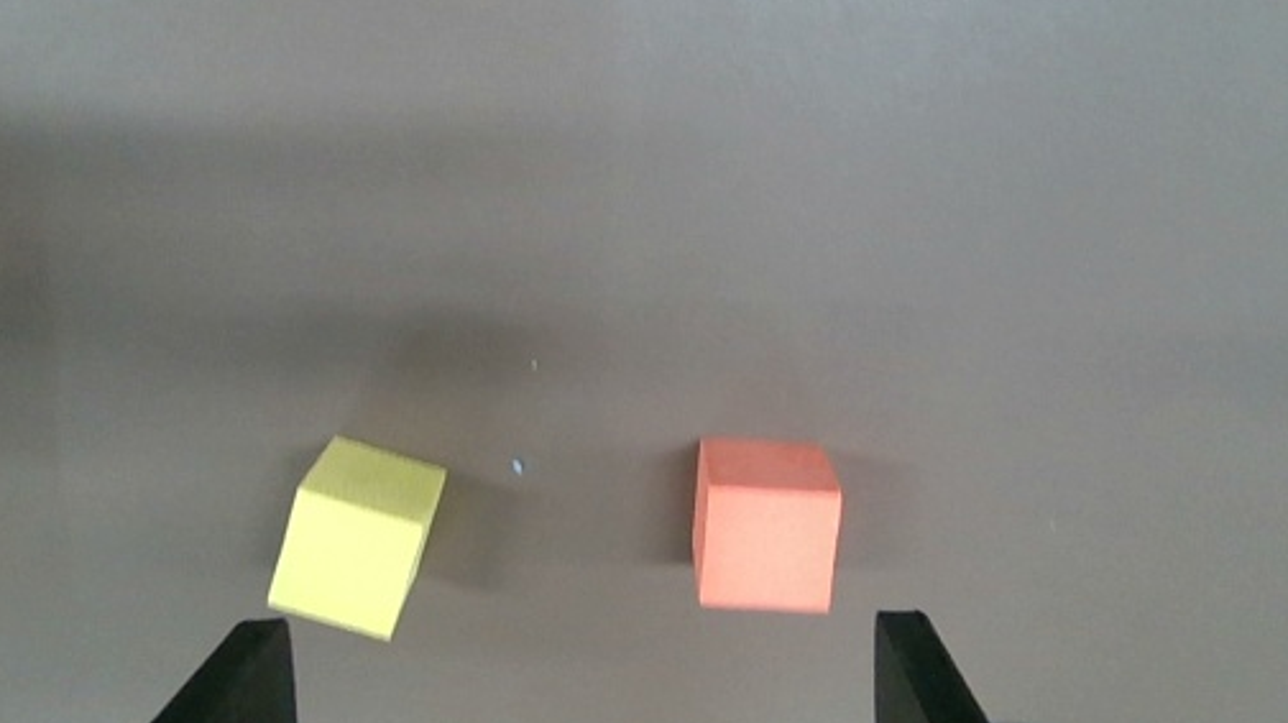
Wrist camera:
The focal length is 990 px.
Direction check: does moving the yellow cube located at (364, 509) to the orange cube located at (765, 496) mean going left or right in the image? Answer: right
Would the orange cube located at (765, 496) be too wide to fit between fingers spread 10 cm apart? Yes or no? Answer: no
With the gripper camera view in mind, would the yellow cube located at (364, 509) be wider than 10 cm? Yes or no? Answer: no
